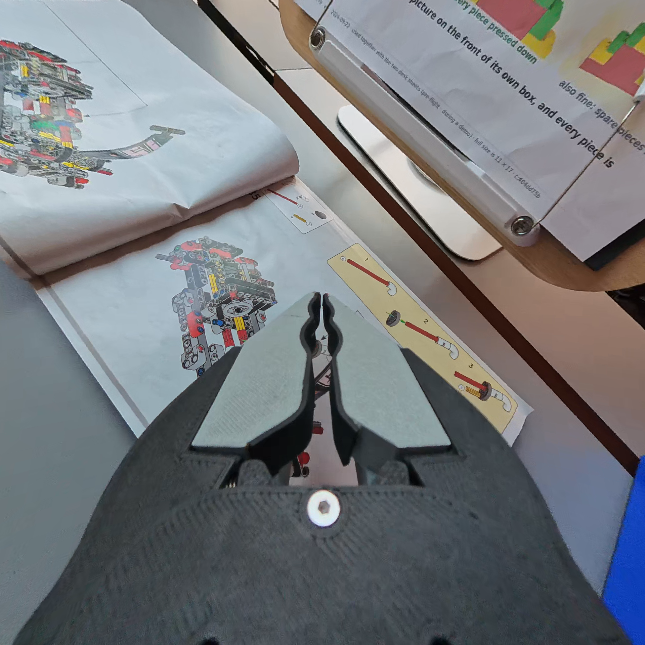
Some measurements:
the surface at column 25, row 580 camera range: 4.1 inches.
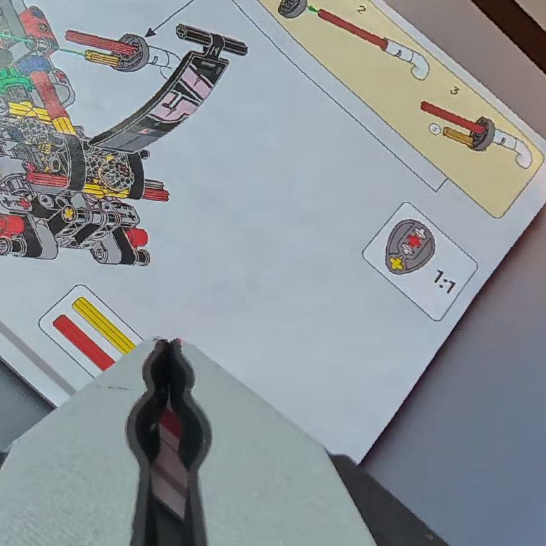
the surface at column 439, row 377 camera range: 7.4 inches.
